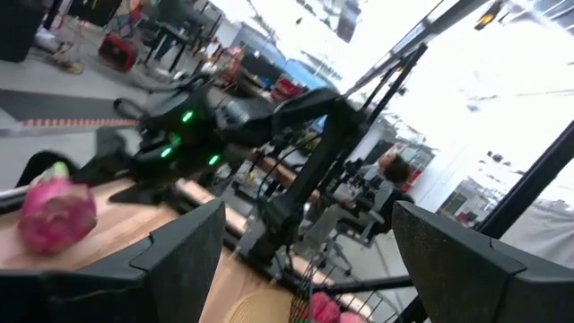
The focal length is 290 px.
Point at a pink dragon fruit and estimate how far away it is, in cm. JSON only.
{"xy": [58, 220], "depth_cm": 37.5}
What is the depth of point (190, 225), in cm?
8.0
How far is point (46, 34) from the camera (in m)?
3.281
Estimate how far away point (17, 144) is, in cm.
183.7
